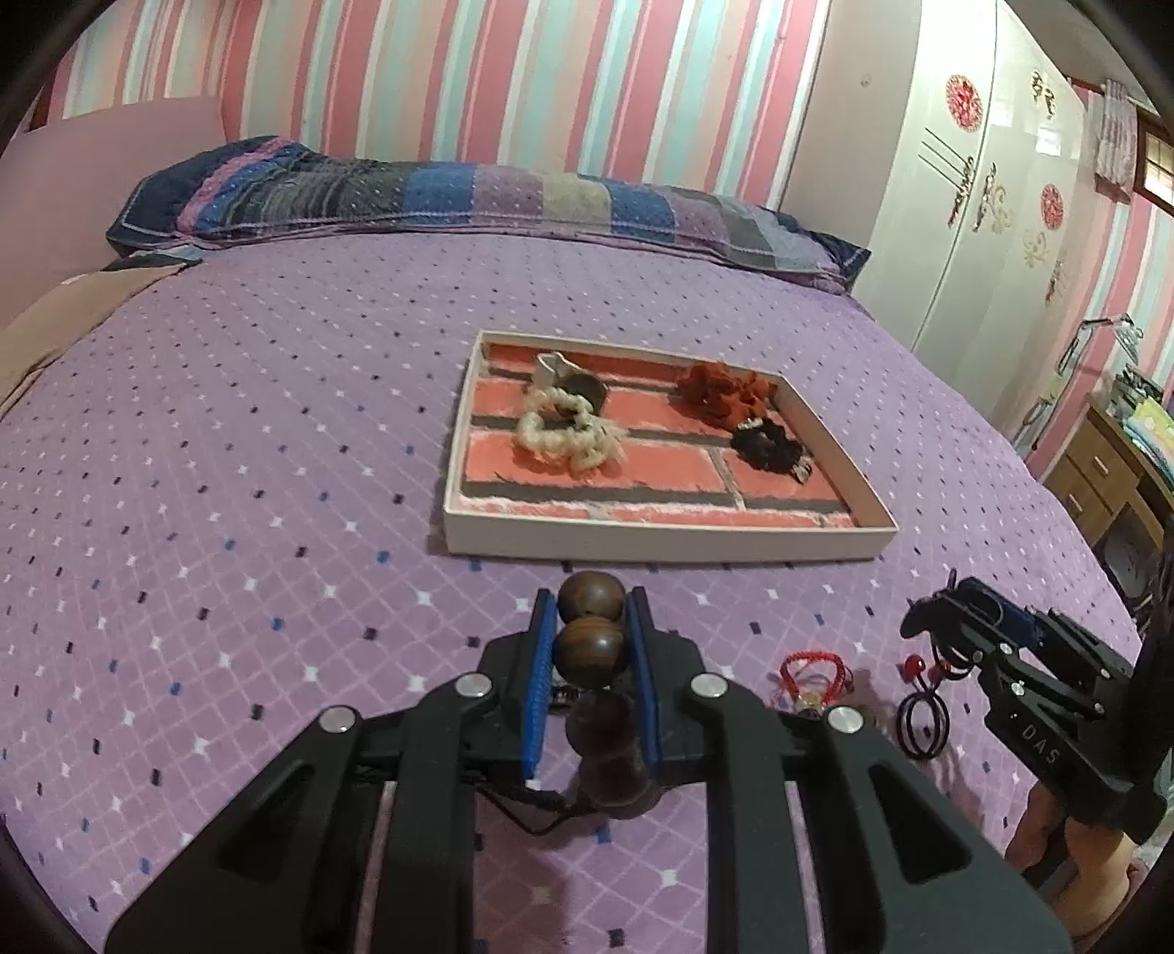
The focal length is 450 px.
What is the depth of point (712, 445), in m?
0.389
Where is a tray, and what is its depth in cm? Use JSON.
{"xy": [682, 498], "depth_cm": 32.7}
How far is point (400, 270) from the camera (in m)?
0.622
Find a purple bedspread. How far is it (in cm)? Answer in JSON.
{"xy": [226, 558], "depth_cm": 20.5}
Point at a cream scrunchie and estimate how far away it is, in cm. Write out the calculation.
Location: (588, 445)
Edges: (524, 413), (622, 450)
Size in pixels = sqrt((622 - 524)^2 + (450 - 413)^2) = 105 px
Physical size: about 7.8 cm
Distance = focal length * physical size / size in pixels = 450 * 7.8 / 105 = 33.4 cm
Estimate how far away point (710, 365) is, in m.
0.393
